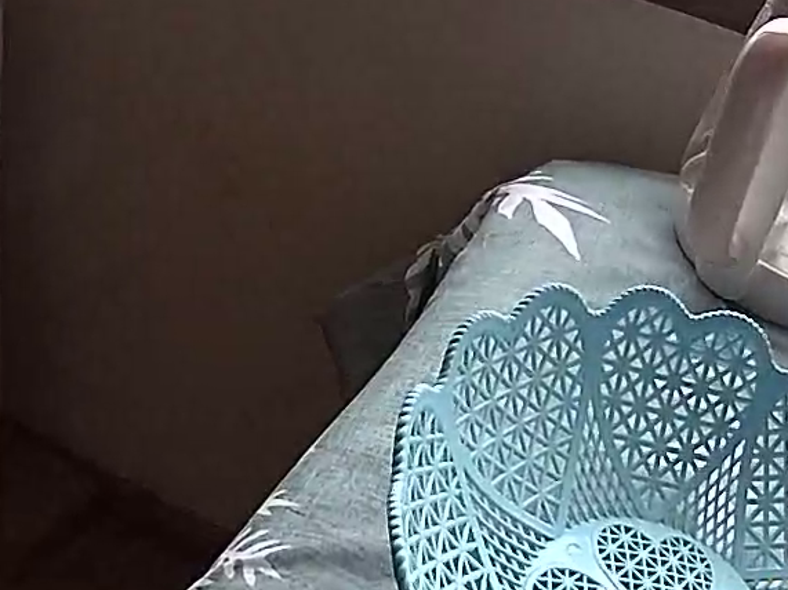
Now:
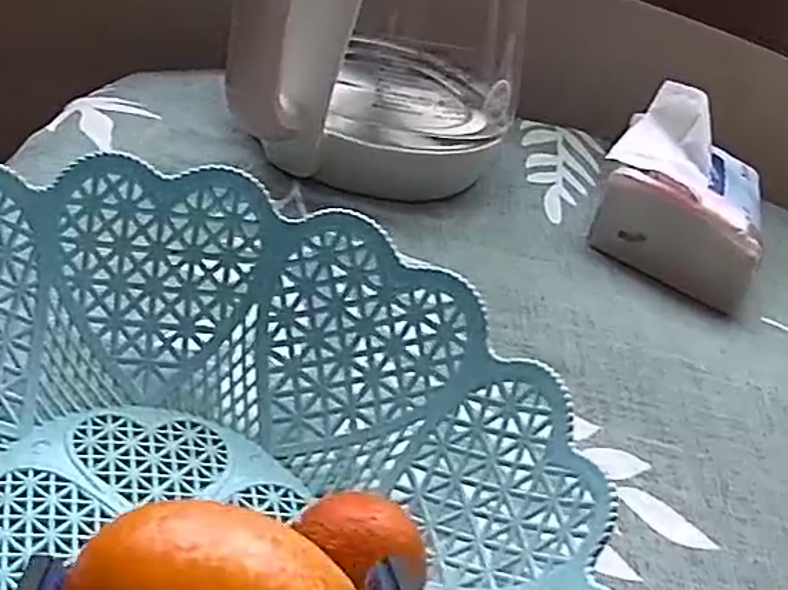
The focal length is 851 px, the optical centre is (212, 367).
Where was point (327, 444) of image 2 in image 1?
[785, 574]
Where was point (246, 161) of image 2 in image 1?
[684, 279]
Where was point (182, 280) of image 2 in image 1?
[689, 411]
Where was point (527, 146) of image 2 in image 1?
out of view
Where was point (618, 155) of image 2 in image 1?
out of view
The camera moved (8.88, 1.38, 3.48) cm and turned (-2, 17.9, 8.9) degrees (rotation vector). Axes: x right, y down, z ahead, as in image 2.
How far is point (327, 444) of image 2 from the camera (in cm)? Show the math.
Match in image 1: (785, 574)
Lens distortion: too large to triangulate
Depth by eye ~ 26.0 cm
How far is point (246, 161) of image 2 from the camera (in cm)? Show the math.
Match in image 1: (684, 279)
Lens distortion: too large to triangulate
Depth by eye ~ 42.8 cm
